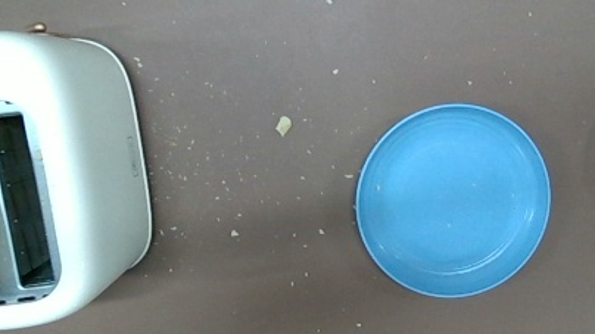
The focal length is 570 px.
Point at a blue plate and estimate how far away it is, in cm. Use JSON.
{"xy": [452, 190], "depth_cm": 59.5}
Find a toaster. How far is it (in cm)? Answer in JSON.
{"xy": [40, 102], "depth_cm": 40.9}
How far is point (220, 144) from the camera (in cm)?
58.0
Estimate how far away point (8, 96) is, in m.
0.41
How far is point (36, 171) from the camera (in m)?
0.42
